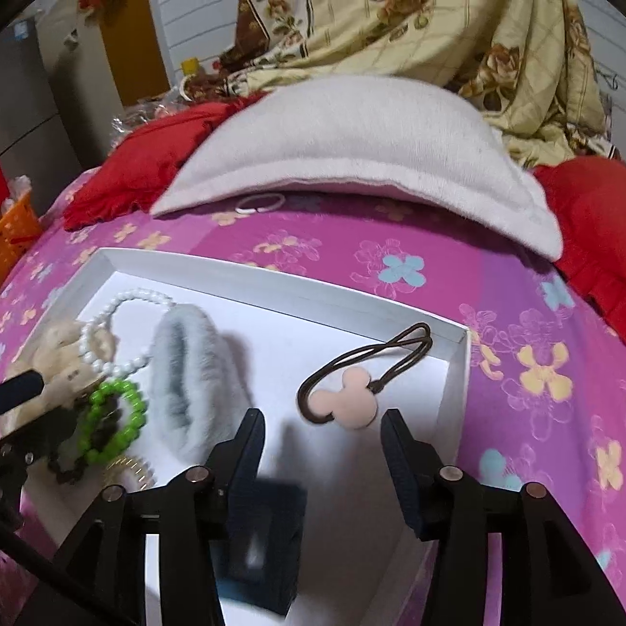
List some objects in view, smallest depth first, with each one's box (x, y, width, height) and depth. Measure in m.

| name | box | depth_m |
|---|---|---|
| white box | [22, 248, 448, 378] | 0.112 |
| pink mouse hair tie | [297, 322, 135, 108] | 0.152 |
| green bead bracelet | [78, 379, 68, 85] | 0.168 |
| white bangle | [78, 288, 96, 90] | 0.174 |
| white pillow | [150, 75, 412, 185] | 0.194 |
| white bangle | [235, 193, 51, 22] | 0.288 |
| red pillow | [63, 93, 200, 138] | 0.316 |

